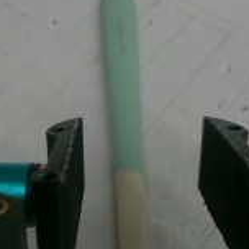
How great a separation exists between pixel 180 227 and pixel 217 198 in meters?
0.034

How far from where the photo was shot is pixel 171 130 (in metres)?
0.136

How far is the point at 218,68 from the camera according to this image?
0.152 metres

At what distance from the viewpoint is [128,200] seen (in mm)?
120

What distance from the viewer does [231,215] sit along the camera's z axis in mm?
80

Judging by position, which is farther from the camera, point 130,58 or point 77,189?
point 130,58

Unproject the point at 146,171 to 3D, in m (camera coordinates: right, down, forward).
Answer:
(0.008, 0.017, 0.128)

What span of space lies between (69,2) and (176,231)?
11.8 cm

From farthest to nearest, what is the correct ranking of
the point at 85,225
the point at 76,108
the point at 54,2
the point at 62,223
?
the point at 54,2 → the point at 76,108 → the point at 85,225 → the point at 62,223

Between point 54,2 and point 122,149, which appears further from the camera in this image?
point 54,2

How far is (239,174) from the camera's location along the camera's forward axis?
0.251 ft

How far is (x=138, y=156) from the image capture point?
129 mm

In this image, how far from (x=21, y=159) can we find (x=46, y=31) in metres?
0.064

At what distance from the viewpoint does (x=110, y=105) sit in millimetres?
141

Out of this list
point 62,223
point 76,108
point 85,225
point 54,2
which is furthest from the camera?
point 54,2

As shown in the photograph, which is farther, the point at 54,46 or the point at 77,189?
the point at 54,46

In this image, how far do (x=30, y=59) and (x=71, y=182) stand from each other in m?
0.089

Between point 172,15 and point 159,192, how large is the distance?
0.286ft

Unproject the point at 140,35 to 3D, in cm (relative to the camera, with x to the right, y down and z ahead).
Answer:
(0.7, -4.0, 16.2)

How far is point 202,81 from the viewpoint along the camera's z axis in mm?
149

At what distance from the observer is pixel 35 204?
70 millimetres

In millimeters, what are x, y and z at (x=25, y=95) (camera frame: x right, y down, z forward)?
(-40, -12, 144)

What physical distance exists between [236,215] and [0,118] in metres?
0.097
